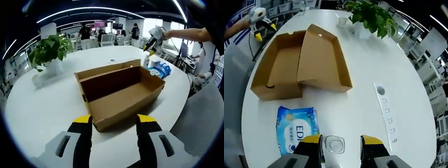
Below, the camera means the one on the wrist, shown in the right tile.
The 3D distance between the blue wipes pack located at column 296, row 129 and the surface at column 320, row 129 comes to 7.2 cm.
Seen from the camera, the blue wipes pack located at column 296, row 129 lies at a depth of 17.7 cm.
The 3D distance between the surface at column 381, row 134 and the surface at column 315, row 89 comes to 27.5 cm.
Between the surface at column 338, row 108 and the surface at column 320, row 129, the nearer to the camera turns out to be the surface at column 320, row 129.
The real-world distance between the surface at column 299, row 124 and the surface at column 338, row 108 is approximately 12.7 cm.
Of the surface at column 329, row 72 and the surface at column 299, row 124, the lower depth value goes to the surface at column 299, row 124.
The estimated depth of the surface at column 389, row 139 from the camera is 22.3 cm.
